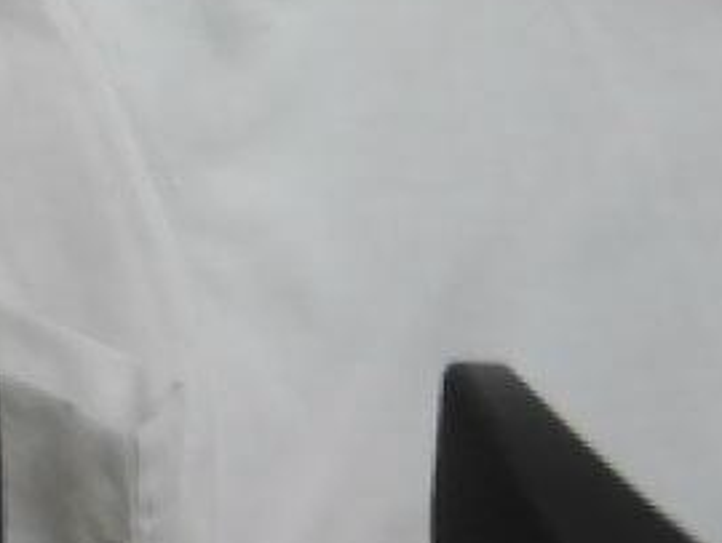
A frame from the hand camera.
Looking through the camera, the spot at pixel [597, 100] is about 31.6 centimeters away.
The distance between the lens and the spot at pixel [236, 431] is 28.3 centimeters.
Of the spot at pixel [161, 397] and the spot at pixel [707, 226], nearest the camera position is the spot at pixel [161, 397].
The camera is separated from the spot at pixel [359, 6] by 30.9 centimeters.
